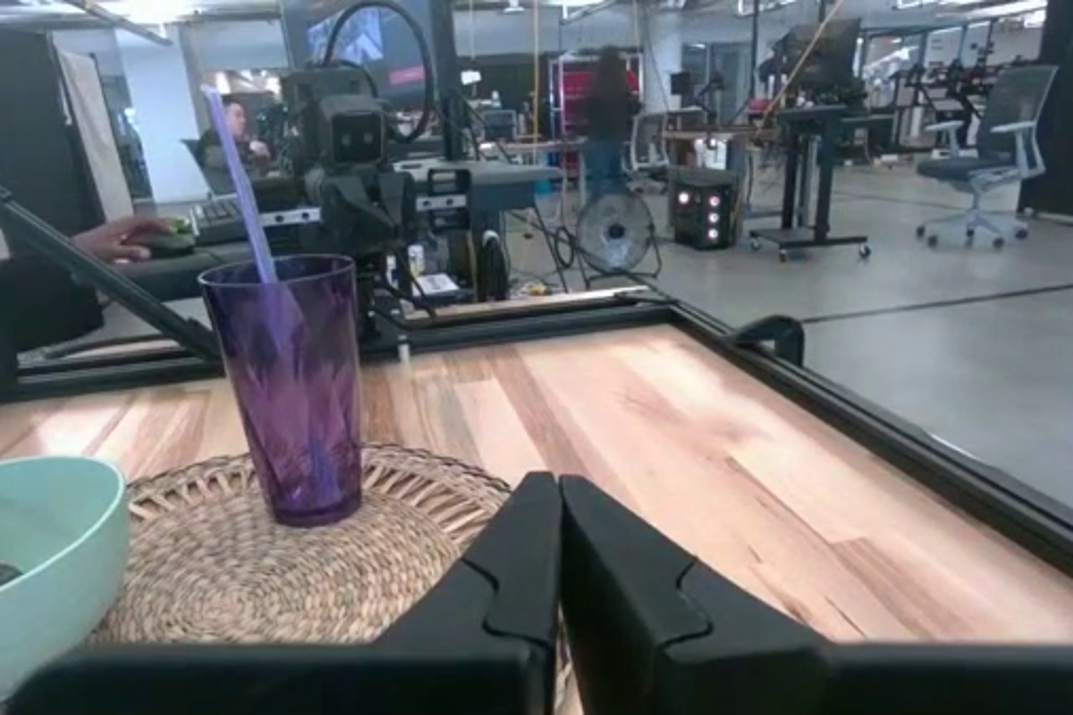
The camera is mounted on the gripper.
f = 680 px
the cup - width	7.2 cm
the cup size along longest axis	16.9 cm
